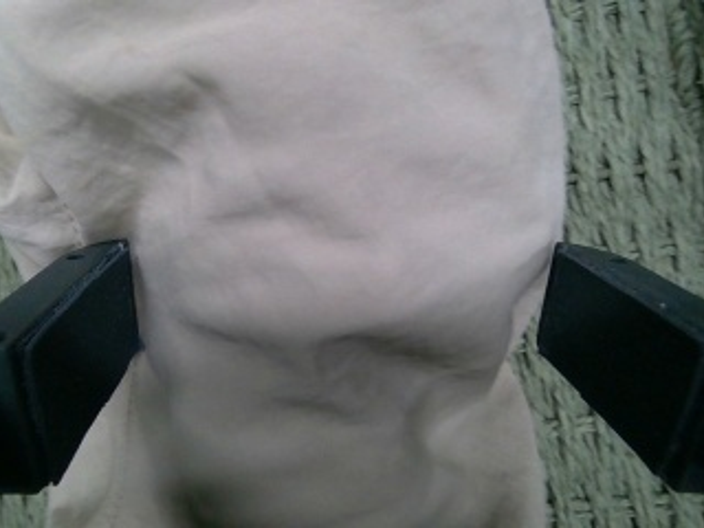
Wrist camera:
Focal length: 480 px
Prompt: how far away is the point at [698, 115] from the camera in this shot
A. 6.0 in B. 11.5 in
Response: A

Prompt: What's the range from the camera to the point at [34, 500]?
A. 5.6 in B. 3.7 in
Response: A

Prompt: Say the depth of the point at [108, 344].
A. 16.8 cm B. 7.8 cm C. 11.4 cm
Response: B

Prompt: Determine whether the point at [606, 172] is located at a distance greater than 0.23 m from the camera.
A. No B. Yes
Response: A

